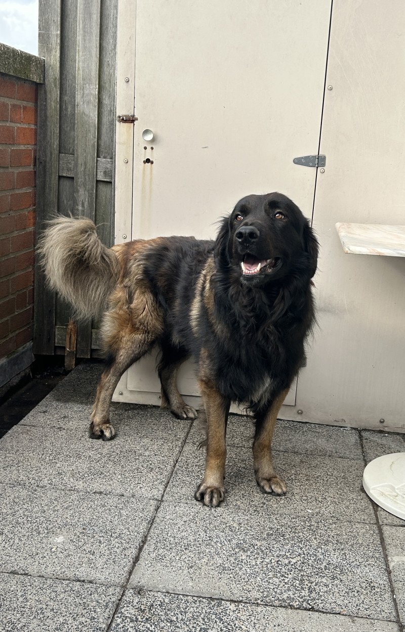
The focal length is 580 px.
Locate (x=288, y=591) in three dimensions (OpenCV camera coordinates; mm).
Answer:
(316, 1012, 2141)

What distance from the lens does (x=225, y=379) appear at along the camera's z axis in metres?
2.79

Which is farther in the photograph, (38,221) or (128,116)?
(38,221)

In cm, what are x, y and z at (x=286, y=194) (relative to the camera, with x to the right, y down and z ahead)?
(50, -72, 347)

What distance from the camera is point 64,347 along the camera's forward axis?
462 centimetres

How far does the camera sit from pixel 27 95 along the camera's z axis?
159 inches

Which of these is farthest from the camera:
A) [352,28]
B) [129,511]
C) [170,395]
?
[170,395]

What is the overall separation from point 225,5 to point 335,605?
3055mm

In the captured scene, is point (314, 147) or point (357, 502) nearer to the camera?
point (357, 502)

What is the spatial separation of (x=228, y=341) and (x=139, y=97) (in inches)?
65.8

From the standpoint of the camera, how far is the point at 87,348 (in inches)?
181

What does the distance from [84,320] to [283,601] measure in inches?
110

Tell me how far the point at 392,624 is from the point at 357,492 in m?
0.96

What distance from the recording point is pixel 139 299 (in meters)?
3.42

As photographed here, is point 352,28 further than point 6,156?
No

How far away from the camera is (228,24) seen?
3.31 meters

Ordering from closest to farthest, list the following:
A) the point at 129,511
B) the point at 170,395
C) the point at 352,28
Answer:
1. the point at 129,511
2. the point at 352,28
3. the point at 170,395

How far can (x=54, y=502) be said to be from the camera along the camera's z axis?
105 inches

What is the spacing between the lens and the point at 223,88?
3.40m

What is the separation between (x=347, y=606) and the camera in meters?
2.08

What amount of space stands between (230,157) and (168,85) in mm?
553

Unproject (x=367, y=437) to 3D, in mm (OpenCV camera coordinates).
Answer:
(1015, 746, 3598)

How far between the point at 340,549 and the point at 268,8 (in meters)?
2.82
